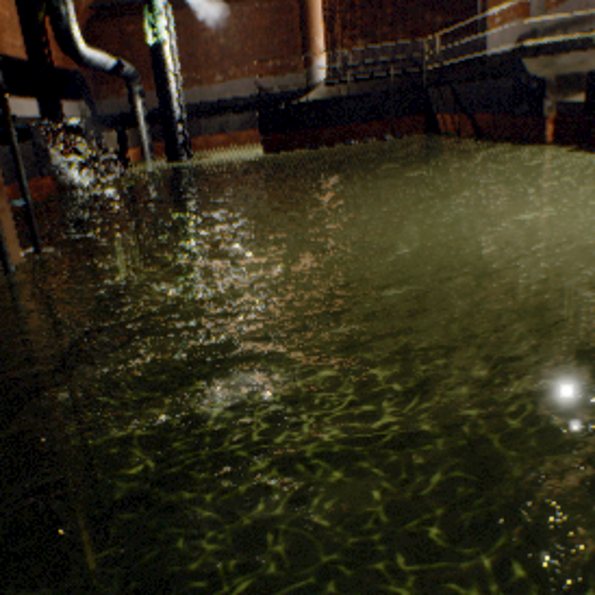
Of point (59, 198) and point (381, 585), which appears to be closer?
point (381, 585)

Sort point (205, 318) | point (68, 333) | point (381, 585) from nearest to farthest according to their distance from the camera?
point (381, 585) < point (68, 333) < point (205, 318)

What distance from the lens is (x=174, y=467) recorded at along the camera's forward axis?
10999 millimetres

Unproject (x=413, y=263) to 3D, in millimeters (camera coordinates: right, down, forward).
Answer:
(3428, -859, 21846)

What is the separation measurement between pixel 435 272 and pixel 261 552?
12.7m

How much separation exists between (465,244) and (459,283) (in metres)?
1.40

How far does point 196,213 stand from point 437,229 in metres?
8.07

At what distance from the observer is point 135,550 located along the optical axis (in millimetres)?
8746

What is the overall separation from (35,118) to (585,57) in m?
15.7

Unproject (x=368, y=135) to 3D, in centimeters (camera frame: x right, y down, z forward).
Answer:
(201, -465, 2222)

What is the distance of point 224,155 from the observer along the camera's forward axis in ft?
105

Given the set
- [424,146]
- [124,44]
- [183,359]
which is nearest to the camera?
[183,359]

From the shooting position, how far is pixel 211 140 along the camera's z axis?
31.7 meters

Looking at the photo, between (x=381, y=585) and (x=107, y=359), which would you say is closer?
(x=381, y=585)

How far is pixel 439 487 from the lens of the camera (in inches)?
389

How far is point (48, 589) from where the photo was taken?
7719 millimetres

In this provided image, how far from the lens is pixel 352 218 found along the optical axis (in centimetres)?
2276

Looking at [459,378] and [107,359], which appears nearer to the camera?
[459,378]

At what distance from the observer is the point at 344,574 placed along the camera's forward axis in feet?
26.9

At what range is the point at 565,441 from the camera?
33.2 feet

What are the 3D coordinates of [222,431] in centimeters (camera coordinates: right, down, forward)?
(-142, 251, 1261)

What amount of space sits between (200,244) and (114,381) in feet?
36.1

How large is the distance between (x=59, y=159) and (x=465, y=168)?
9.98 metres
